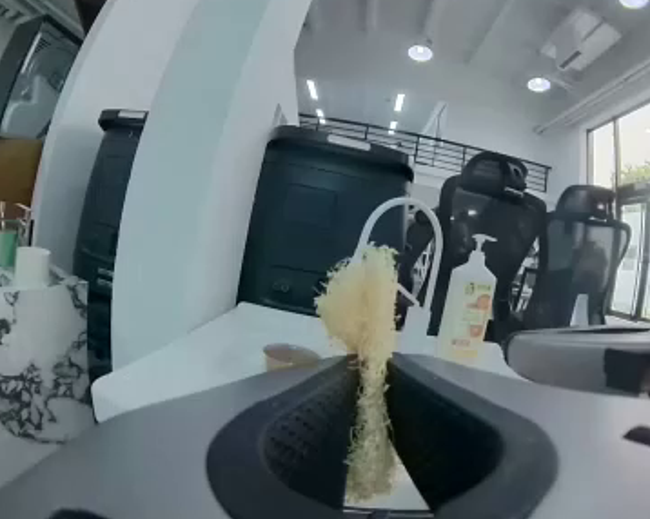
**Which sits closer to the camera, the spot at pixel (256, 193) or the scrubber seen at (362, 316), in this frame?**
The nearer to the camera, of the spot at pixel (256, 193) and the scrubber seen at (362, 316), is the scrubber seen at (362, 316).

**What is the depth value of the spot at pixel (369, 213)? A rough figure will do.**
The camera sees the spot at pixel (369, 213) at a depth of 84 centimeters.

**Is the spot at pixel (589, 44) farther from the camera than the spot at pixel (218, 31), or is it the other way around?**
Between the spot at pixel (218, 31) and the spot at pixel (589, 44), the one that lies farther from the camera is the spot at pixel (589, 44).

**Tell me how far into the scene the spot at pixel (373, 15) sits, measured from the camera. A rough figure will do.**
The depth of the spot at pixel (373, 15) is 415 centimeters.

